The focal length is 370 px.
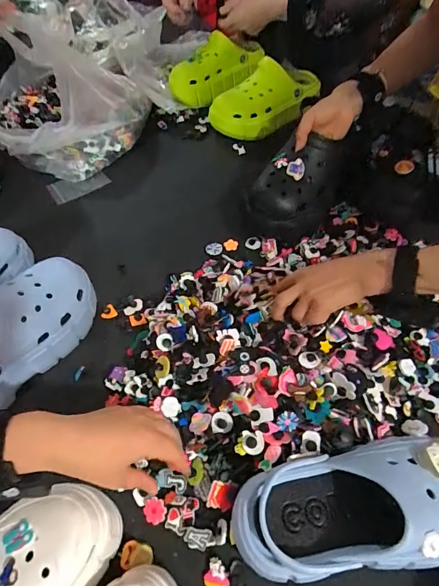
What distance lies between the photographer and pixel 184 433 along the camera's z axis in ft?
1.444

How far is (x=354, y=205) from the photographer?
637 millimetres

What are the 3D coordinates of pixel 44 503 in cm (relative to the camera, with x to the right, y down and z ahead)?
(-17.1, 20.6, 36.2)

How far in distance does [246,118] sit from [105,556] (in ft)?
2.446

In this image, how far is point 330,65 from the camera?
85.1cm

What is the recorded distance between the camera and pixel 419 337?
50.7 cm

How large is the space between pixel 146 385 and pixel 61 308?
15.6 cm

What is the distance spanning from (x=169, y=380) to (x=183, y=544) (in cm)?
17.5

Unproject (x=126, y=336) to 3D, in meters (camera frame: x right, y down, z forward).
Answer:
(-0.136, 0.064, 0.542)

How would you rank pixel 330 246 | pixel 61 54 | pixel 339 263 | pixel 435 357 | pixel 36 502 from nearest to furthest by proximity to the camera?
pixel 36 502, pixel 339 263, pixel 435 357, pixel 330 246, pixel 61 54

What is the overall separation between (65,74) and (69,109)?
6.8cm

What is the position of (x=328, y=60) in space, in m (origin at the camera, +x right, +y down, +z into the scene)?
(0.248, -0.527, 0.841)

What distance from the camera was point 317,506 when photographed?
14.58 inches

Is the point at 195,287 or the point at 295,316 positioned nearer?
the point at 295,316

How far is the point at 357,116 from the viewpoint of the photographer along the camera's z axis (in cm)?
59.2

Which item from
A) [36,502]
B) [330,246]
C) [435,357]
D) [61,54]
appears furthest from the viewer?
[61,54]

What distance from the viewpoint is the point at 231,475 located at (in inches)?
16.33

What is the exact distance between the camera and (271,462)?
38.8 centimetres

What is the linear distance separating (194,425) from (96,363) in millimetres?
173

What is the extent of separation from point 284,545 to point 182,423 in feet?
0.543

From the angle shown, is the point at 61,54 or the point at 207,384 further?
the point at 61,54

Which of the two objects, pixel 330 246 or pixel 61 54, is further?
pixel 61 54

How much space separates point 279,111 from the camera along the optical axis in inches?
29.63
